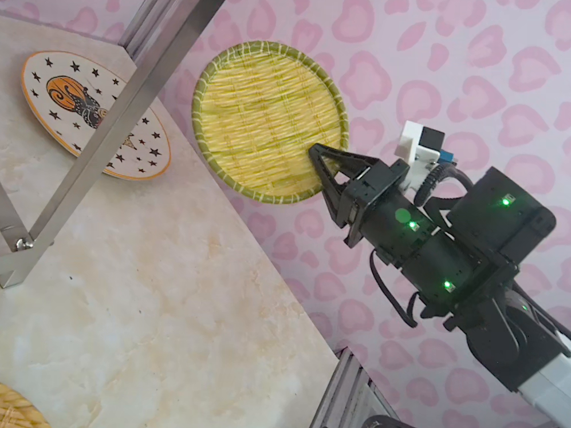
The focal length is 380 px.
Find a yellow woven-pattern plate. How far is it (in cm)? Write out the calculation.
Position in the image: (268, 100)
Endpoints: (227, 183), (309, 57)
Size in pixels = sqrt((309 - 227)**2 + (183 - 57)**2) = 150 px
Actual size ~ 17.2 cm
Distance from the camera = focal length * actual size / size in pixels = 380 * 17.2 / 150 = 43.6 cm
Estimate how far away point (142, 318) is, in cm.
44.4
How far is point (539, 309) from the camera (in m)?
0.35
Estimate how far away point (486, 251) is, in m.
0.33
